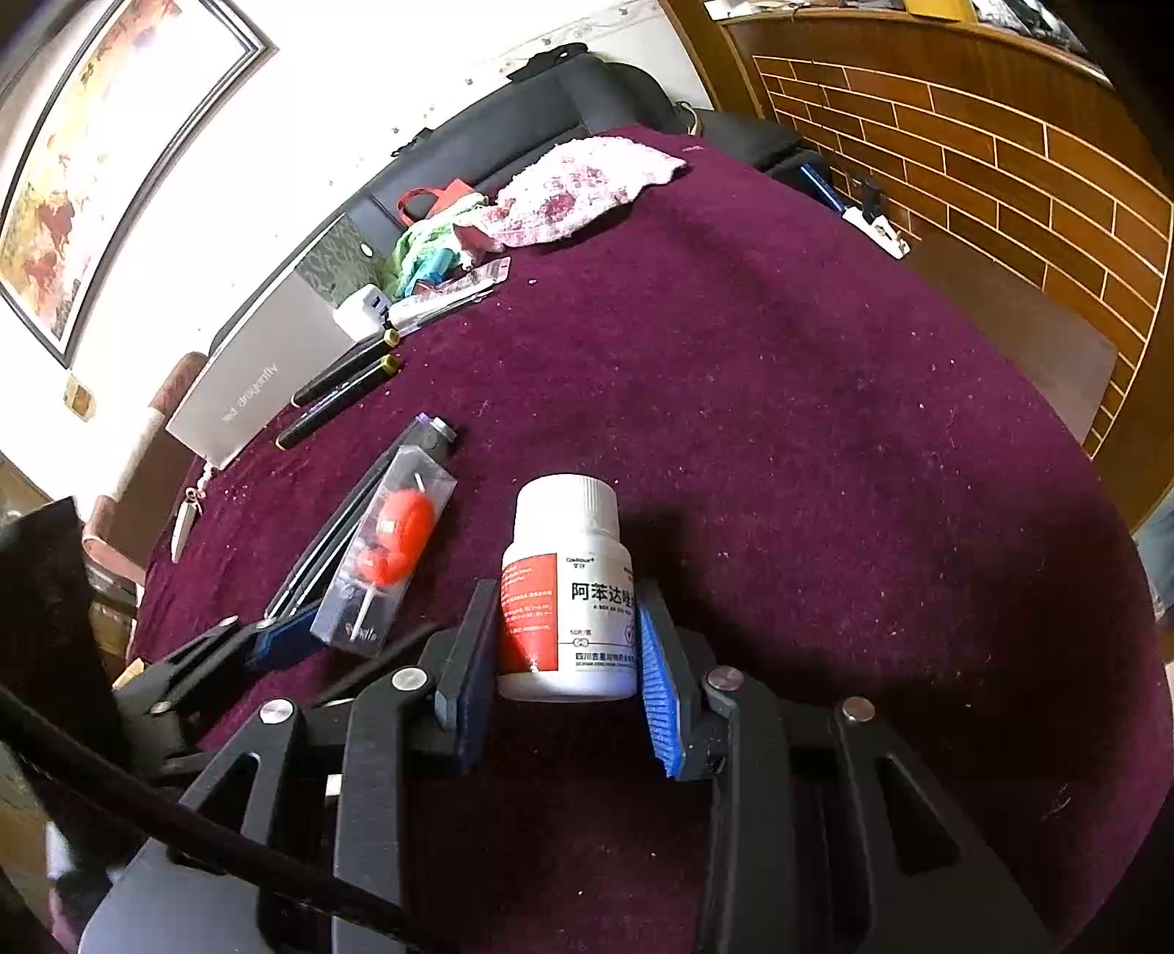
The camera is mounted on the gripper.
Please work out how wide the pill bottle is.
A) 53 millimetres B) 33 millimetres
B
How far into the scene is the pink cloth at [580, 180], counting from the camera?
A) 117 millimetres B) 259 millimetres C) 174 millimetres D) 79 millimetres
B
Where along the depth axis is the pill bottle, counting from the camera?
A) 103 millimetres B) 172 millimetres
A
